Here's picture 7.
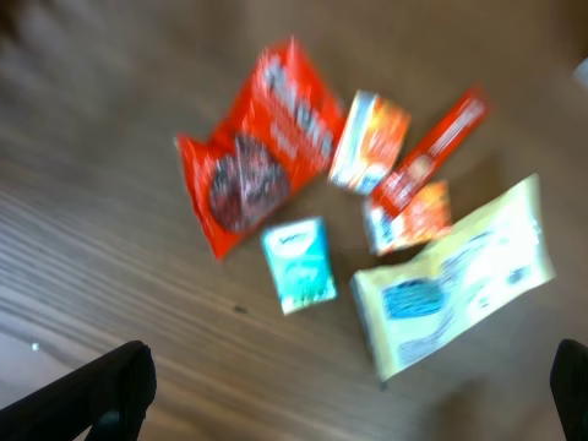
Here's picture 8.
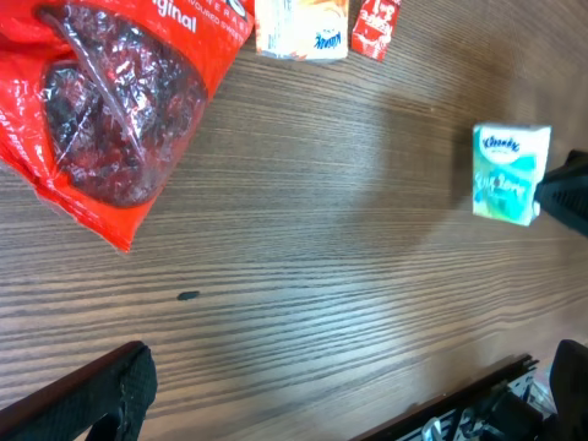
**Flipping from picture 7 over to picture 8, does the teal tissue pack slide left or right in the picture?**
right

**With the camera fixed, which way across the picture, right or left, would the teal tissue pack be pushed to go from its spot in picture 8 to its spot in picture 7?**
left

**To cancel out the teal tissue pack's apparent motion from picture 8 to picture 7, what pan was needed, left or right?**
left

